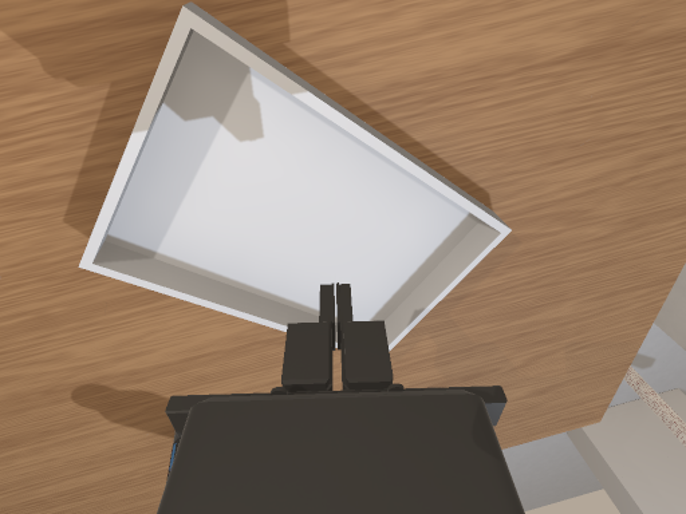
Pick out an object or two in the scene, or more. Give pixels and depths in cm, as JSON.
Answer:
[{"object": "tray", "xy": [278, 197], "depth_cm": 21.7}]

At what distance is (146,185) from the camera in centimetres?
19.9

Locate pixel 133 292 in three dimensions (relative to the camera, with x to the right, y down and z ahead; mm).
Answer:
(-135, 23, 242)

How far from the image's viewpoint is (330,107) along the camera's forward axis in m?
0.17

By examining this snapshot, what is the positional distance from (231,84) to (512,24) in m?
0.14

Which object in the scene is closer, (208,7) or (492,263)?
(208,7)

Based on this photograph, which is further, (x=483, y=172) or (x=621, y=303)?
(x=621, y=303)

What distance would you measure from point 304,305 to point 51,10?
0.666 feet

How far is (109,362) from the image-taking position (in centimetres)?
27.4

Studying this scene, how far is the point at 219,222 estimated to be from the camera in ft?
0.72

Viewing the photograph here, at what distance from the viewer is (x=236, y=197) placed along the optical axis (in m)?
0.21

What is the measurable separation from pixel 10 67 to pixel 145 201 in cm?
7.6

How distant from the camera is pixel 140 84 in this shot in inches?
6.83

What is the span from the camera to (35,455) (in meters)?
0.32

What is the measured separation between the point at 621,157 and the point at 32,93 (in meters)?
0.33

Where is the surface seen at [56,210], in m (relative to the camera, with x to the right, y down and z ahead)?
(-0.153, -0.025, 0.201)

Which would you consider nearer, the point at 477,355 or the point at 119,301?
the point at 119,301

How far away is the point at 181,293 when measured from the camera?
21.9cm
